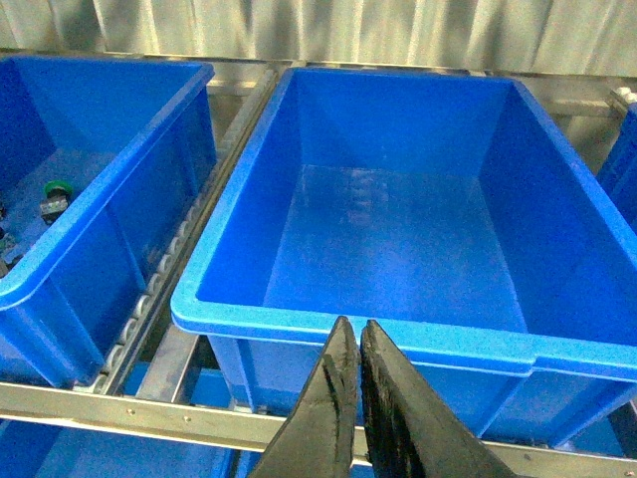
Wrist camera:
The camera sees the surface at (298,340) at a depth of 25.7 cm.
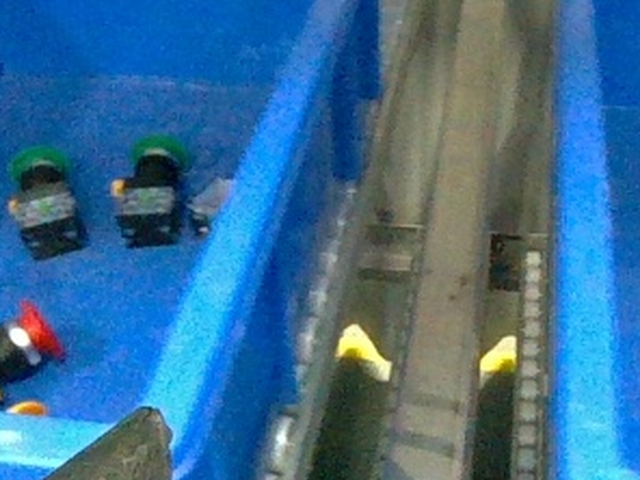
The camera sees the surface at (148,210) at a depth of 56.7 cm.
